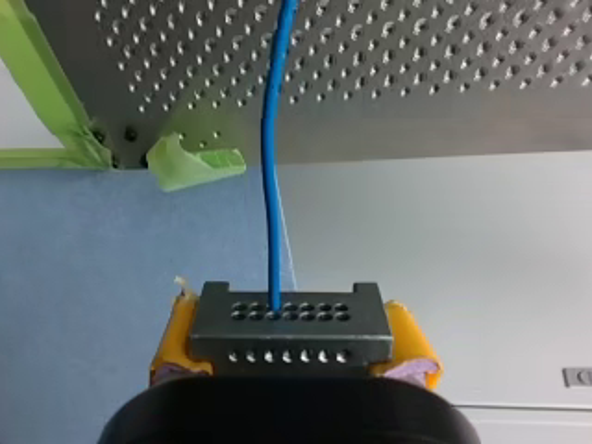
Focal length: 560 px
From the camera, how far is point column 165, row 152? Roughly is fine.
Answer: About 459 millimetres.
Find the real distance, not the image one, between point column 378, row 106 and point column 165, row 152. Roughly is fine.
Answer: About 177 millimetres.
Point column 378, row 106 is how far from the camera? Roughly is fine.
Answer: About 412 millimetres.
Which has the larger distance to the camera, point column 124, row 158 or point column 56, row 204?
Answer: Point column 56, row 204.
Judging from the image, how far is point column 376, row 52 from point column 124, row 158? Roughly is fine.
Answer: About 233 millimetres.
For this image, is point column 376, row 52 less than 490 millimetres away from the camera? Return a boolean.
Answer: True
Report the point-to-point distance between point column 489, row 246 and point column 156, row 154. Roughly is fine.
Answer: About 366 millimetres.
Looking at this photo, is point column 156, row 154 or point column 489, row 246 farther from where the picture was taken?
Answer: Point column 489, row 246.
